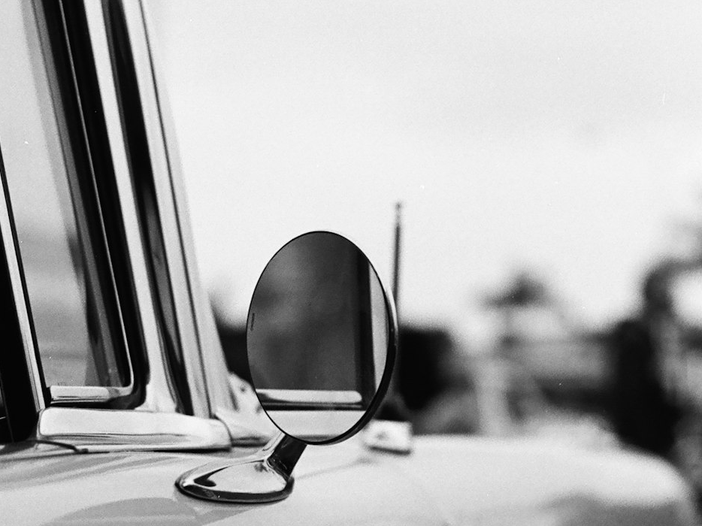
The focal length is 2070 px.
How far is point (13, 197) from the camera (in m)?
1.234
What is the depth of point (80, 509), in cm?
107.7
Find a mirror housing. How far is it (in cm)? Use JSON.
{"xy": [309, 362], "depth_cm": 120.7}
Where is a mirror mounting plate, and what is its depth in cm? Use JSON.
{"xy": [246, 476], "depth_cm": 119.3}
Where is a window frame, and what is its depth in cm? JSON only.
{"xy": [78, 144], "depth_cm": 128.2}
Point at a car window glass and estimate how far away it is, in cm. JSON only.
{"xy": [36, 140], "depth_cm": 125.4}
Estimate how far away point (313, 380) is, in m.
1.201
